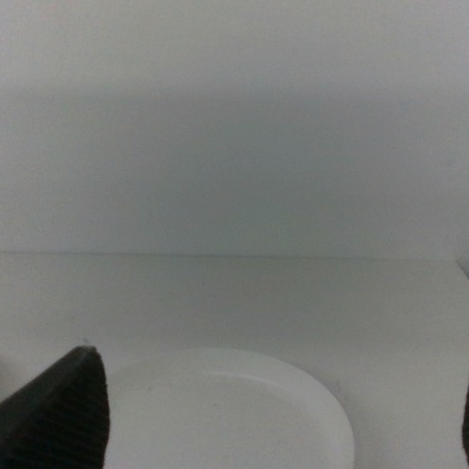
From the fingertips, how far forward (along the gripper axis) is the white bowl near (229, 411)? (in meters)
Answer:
Roughly 0.250 m ahead of the tips.
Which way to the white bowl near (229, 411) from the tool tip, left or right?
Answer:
Left.
